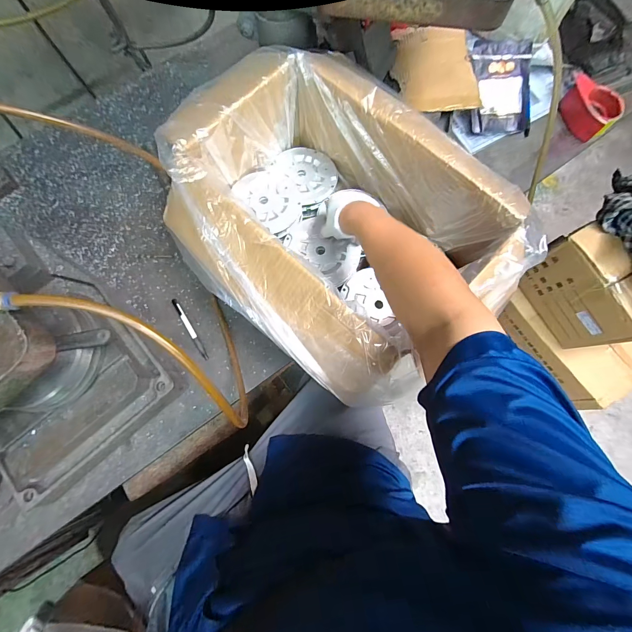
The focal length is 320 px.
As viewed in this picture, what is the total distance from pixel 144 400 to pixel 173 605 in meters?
0.305

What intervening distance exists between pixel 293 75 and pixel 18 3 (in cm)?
64.4

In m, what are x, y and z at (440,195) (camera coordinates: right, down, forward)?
(0.196, -0.190, 0.504)

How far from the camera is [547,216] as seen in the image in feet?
4.707

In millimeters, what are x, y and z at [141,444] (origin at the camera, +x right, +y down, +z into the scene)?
(-317, 232, 582)

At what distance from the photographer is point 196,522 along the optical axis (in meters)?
0.537

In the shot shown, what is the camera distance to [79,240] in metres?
0.677

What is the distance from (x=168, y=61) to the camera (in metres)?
0.785

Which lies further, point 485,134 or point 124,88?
point 124,88

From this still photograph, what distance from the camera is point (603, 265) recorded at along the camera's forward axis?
647mm

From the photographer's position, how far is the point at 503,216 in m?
0.444

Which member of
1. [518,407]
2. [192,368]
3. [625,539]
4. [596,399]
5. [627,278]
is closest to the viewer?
[625,539]

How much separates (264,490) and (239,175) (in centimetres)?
54.3

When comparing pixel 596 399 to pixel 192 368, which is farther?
pixel 596 399

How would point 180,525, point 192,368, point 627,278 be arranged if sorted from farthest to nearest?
point 627,278 > point 180,525 > point 192,368

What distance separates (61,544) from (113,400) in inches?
26.09

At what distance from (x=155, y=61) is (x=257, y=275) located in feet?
2.381

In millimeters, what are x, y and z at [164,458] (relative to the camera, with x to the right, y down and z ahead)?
(-402, 377, 849)

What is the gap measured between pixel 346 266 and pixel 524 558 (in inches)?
18.11

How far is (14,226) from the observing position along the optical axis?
2.245 feet

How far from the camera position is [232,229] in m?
0.446

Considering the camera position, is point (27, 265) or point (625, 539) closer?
point (625, 539)

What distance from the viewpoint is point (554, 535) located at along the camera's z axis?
0.515 feet
